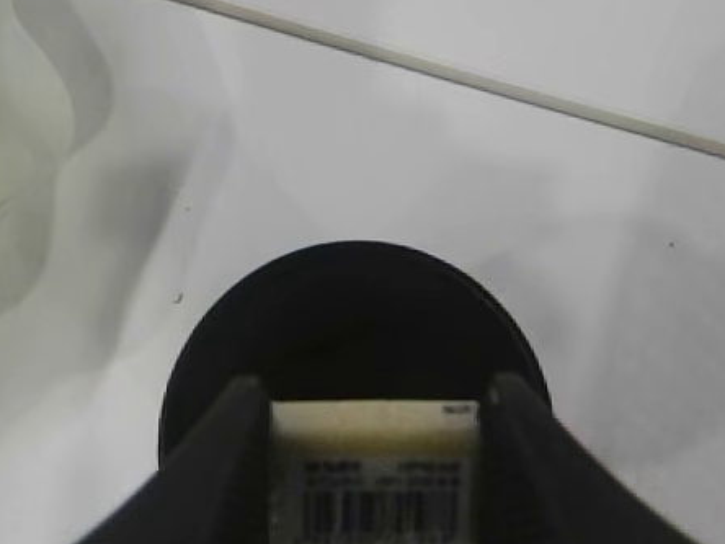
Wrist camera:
further back: point 407,355 or the white eraser near 378,486: point 407,355
range to point 369,224 (inches): 11
true distance the white eraser near 378,486 to point 704,410 (inches): 8
measured depth of point 704,410 (inches): 11
point 389,123 depth value (inches): 12
